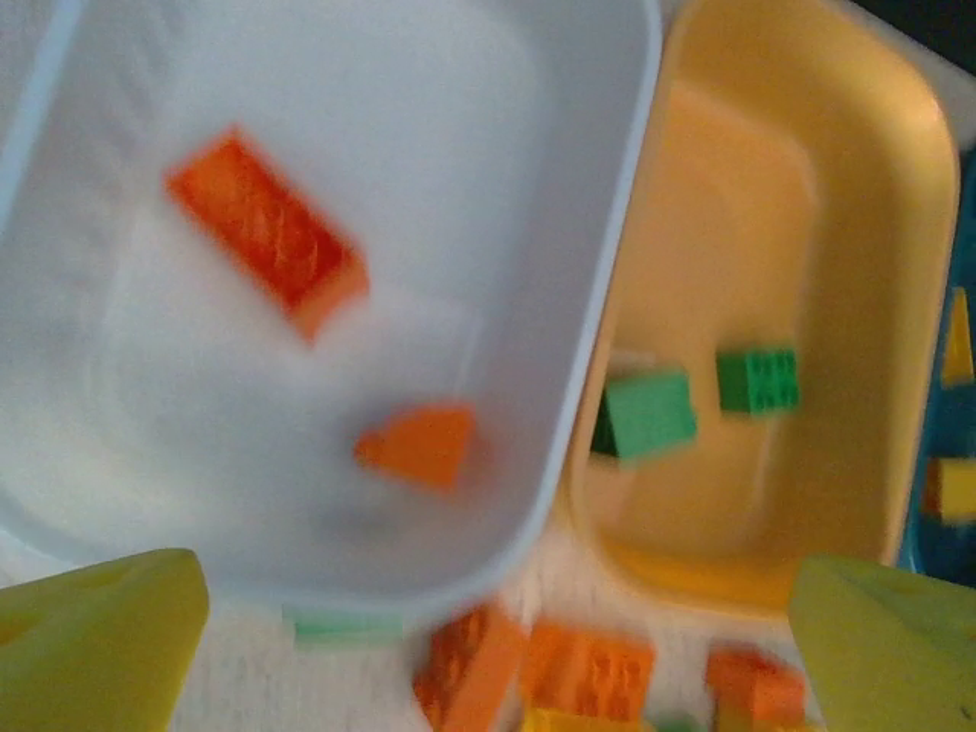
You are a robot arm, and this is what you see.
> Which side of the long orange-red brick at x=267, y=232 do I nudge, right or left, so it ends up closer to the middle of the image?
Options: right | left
left
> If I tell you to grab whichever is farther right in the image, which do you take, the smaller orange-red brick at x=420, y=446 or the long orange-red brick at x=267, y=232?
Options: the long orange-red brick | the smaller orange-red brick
the smaller orange-red brick
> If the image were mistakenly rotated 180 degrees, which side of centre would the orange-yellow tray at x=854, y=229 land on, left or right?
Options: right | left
left
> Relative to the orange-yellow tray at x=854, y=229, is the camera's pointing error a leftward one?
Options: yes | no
yes
